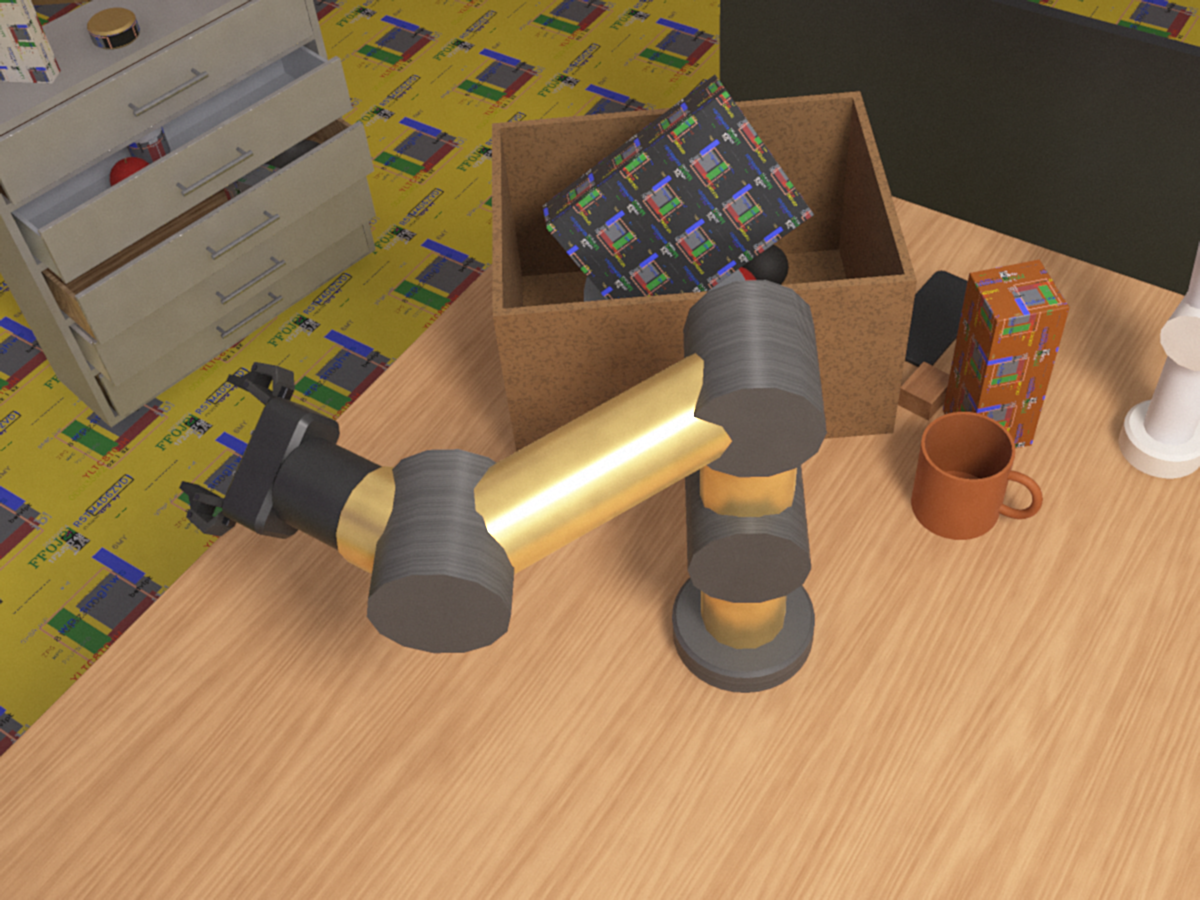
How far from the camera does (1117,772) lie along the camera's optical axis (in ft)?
3.873

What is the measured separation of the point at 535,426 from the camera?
4.604 ft

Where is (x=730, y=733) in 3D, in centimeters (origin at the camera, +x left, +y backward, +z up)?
(-11.8, -122.9, -25.6)

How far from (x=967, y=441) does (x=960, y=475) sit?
0.049m

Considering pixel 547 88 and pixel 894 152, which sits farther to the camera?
pixel 547 88

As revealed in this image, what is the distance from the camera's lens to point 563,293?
161.0cm

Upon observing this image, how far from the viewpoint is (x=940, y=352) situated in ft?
4.931

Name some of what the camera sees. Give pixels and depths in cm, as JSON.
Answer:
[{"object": "phone", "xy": [935, 318], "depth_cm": 153.6}, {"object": "box", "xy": [677, 202], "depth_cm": 130.7}]

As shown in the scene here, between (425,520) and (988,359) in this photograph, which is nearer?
(425,520)

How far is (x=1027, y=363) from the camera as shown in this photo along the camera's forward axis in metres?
1.316

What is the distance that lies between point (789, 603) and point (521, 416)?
335 mm

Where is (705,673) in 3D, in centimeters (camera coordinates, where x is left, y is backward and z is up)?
(-9.7, -124.6, -20.5)

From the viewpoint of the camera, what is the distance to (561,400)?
1.375 meters

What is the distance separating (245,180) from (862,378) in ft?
5.546

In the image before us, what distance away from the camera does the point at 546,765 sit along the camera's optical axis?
48.03 inches

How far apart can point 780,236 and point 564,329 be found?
235 mm

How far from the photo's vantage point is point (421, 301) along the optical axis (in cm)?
296.0

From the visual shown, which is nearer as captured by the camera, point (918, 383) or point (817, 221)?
point (918, 383)
